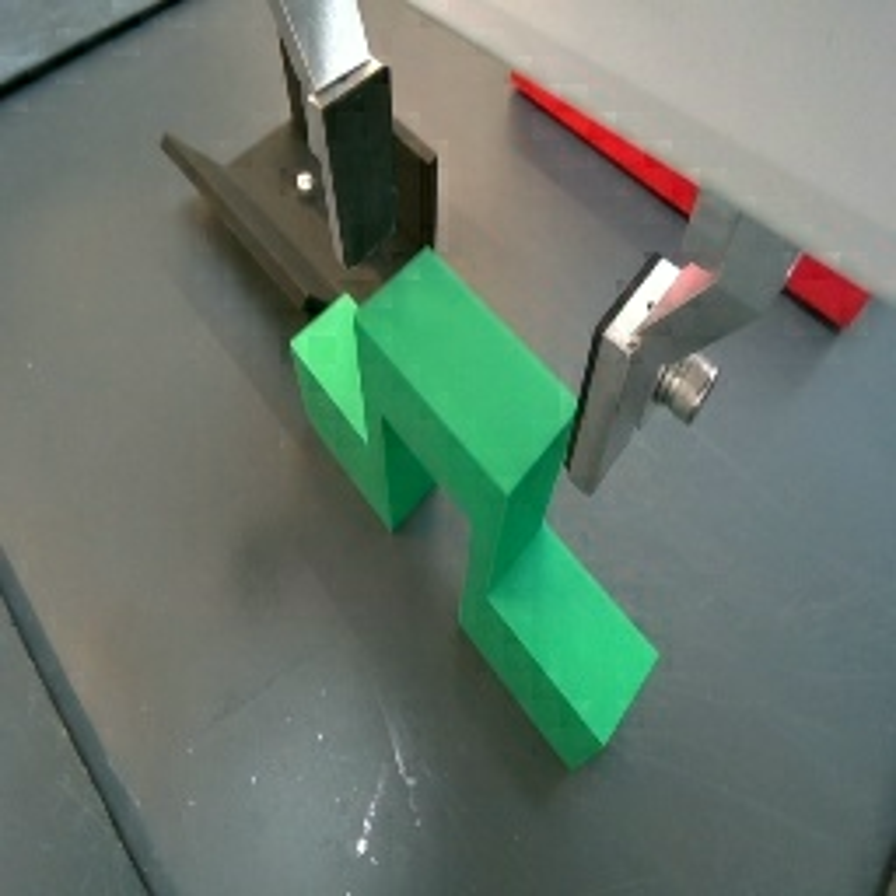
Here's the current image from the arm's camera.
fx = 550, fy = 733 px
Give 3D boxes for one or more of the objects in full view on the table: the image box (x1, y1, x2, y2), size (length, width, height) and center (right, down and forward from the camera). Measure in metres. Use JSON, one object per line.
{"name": "green block", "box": [294, 252, 658, 766], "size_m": [0.157, 0.034, 0.099], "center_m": [0.001, 0.009, 0.193]}

